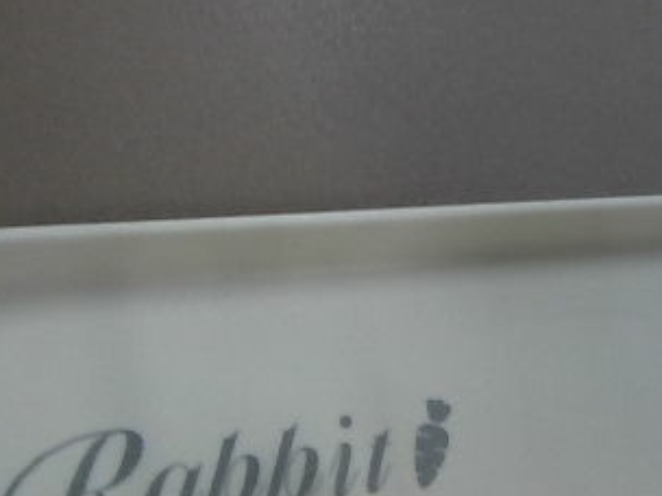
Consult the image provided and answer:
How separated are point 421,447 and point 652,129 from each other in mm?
100

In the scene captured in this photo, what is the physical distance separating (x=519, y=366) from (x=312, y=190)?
0.190 feet

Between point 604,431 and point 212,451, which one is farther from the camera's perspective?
point 604,431

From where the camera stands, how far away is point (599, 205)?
224 millimetres

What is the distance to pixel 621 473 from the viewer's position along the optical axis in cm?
21.6

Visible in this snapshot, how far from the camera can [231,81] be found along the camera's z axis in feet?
0.719

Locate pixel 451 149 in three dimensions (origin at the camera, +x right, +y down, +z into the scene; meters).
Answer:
(0.028, -0.023, 0.229)

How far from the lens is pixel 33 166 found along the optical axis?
0.203 meters

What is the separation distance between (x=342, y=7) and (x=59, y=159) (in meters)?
0.074

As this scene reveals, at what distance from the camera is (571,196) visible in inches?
9.19

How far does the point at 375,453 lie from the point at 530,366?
40mm

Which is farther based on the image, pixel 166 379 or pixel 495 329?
pixel 495 329

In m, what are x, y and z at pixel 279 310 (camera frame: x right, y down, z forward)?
(-0.010, 0.012, 0.206)

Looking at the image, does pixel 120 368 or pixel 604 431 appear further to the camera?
pixel 604 431

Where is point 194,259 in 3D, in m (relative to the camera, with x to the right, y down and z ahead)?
(-0.026, 0.002, 0.200)

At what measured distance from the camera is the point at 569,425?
215mm

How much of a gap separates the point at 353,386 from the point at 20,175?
78 mm

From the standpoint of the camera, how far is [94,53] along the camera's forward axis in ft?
0.698

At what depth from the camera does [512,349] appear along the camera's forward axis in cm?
21.7

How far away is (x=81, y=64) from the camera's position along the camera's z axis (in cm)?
21.1
